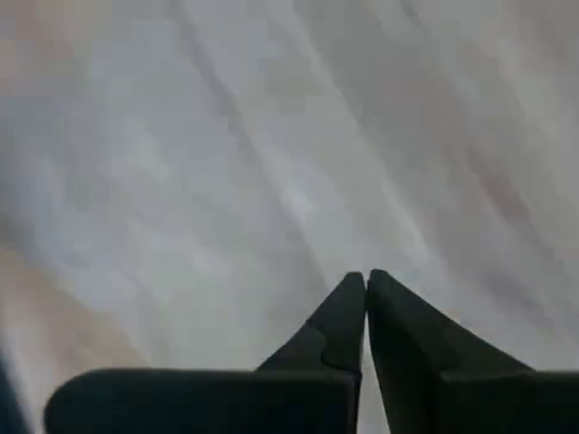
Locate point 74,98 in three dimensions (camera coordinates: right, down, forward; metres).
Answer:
(-0.109, -0.061, 0.210)

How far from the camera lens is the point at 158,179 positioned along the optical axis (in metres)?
0.198

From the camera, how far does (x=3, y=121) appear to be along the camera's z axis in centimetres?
21.1

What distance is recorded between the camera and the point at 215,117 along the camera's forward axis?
0.201 meters

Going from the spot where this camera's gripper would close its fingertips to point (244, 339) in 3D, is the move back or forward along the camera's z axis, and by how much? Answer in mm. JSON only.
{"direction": "forward", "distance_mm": 72}

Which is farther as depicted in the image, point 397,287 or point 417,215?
point 417,215

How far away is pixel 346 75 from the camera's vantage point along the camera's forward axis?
0.199 metres

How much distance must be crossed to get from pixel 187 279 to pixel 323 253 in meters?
0.065

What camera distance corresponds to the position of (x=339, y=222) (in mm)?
185

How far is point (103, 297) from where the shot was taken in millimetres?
189

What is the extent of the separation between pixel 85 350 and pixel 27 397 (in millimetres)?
31

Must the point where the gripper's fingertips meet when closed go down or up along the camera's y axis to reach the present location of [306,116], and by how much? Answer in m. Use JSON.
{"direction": "up", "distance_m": 0.070}

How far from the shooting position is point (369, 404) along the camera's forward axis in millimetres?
169

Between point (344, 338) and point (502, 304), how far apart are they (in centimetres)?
13.8

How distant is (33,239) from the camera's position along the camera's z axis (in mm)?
198

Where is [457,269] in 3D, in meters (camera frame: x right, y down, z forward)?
(0.079, 0.024, 0.175)

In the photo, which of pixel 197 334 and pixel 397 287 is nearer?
pixel 397 287

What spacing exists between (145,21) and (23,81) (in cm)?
7.0

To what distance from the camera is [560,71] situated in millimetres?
189

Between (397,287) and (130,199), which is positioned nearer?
(397,287)

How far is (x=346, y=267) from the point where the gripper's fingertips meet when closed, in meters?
0.074

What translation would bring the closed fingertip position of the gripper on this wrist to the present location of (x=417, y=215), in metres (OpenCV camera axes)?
(0.041, -0.020, 0.074)

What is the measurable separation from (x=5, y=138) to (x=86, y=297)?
0.304 ft

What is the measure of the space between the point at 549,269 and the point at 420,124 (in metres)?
0.092

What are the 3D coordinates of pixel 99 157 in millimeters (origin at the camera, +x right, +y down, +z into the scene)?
(-93, -30, 203)
